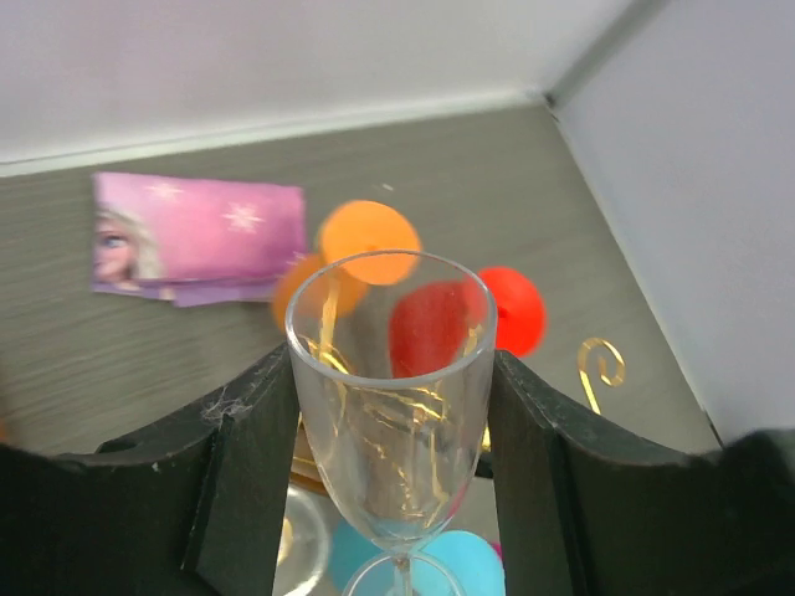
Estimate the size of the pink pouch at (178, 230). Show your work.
Physical size ≈ 23.0 cm
Edges: (96, 230), (304, 230)
Apparent size = 304 - 96 = 208 px
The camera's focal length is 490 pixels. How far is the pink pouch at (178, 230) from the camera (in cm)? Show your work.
Distance = focal length * physical size / apparent size = 490 * 23.0 / 208 = 54.2 cm
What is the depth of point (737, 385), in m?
0.812
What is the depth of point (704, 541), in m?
0.048
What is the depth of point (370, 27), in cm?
59.4
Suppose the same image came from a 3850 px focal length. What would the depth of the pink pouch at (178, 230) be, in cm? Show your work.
Distance = focal length * physical size / apparent size = 3850 * 23.0 / 208 = 425.7 cm
